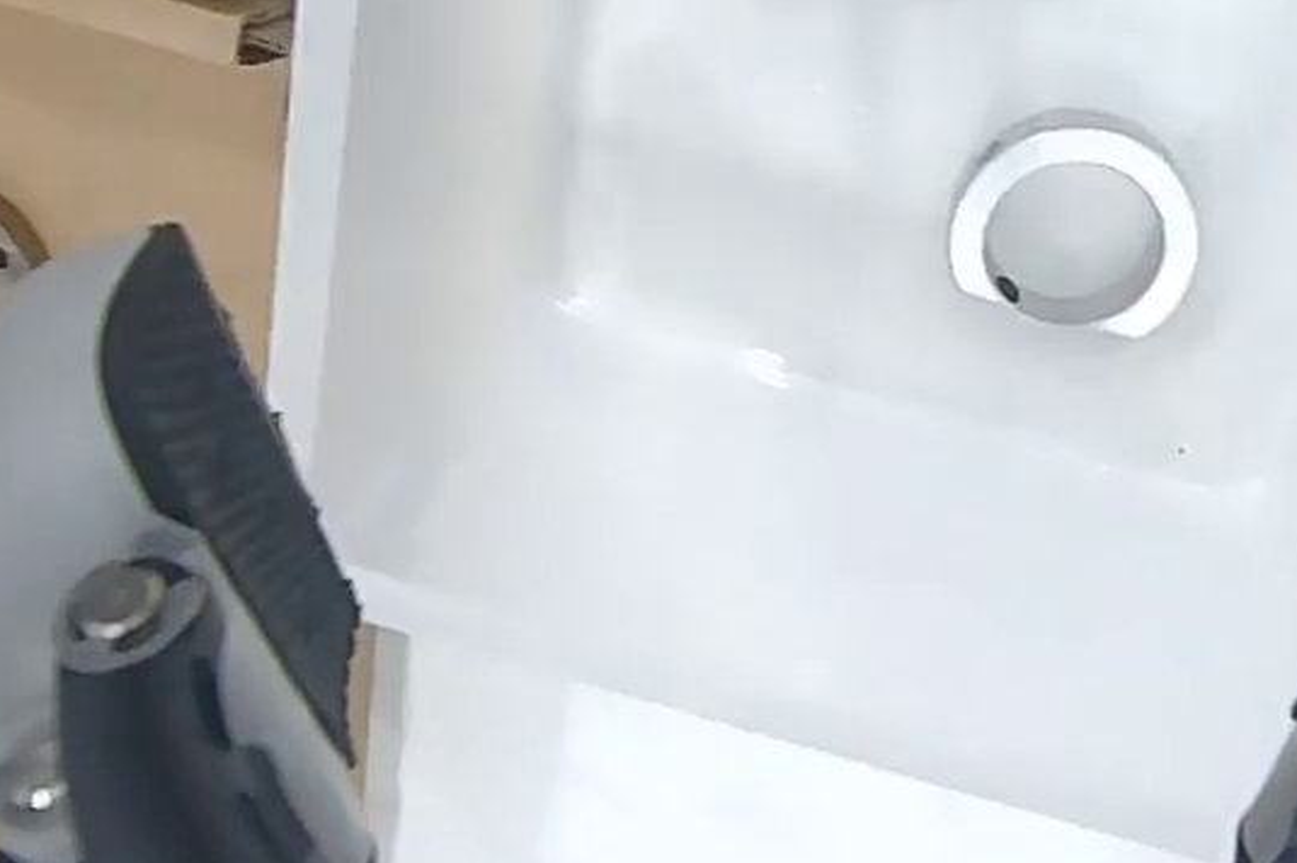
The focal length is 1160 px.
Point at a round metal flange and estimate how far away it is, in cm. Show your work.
Position in the image: (1063, 139)
Edges: (958, 195), (1198, 243)
Apparent size = √((1198 − 958)² + (243 − 195)²) = 245 px
Real size ≈ 4.8 cm
Distance = focal length × real size / apparent size = 1160 × 4.8 / 245 = 22.7 cm
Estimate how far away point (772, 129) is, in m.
0.248
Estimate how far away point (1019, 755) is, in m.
0.190
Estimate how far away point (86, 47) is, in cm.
26.0
